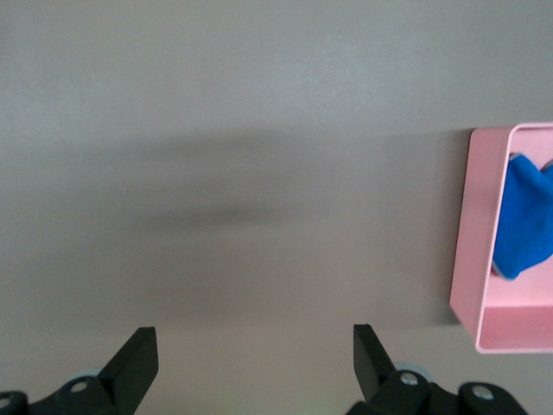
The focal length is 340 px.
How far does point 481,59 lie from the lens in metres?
0.462

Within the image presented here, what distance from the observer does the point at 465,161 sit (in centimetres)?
50.3

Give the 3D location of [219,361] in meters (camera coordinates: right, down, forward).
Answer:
(-0.107, 0.280, 0.610)

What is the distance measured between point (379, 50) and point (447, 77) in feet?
0.342

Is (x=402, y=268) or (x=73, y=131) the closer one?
(x=73, y=131)

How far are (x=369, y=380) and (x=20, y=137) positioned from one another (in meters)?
0.593

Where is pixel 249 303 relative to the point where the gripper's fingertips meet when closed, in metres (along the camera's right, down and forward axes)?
(-0.039, 0.102, 0.410)

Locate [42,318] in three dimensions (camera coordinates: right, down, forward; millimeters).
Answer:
(-419, 195, 589)

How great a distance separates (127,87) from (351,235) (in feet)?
1.324

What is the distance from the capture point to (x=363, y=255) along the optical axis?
547 millimetres

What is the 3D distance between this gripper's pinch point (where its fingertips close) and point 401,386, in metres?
0.080

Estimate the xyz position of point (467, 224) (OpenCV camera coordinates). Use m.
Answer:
(0.286, 0.023, 0.503)

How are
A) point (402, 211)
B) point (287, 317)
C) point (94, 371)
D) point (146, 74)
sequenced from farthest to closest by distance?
1. point (94, 371)
2. point (287, 317)
3. point (402, 211)
4. point (146, 74)

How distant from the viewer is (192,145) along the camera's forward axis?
50.0 cm

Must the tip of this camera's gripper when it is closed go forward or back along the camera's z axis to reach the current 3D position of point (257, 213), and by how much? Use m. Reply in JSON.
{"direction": "forward", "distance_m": 0.365}

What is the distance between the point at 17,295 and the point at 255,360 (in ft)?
1.415

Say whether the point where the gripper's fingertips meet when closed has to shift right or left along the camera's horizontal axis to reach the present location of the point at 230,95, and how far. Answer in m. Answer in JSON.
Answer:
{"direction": "left", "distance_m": 0.059}

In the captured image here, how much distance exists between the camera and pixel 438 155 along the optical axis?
1.643ft

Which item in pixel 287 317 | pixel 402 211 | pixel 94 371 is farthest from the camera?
pixel 94 371

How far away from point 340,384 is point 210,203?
41.4cm

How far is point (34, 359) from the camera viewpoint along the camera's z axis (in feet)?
2.013

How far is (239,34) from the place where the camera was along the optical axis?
1.500 ft

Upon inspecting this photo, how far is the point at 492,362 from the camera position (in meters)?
0.604

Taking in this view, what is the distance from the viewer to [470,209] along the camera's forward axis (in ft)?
1.619

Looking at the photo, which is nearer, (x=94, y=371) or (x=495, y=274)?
(x=495, y=274)

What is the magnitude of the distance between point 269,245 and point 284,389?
293 mm
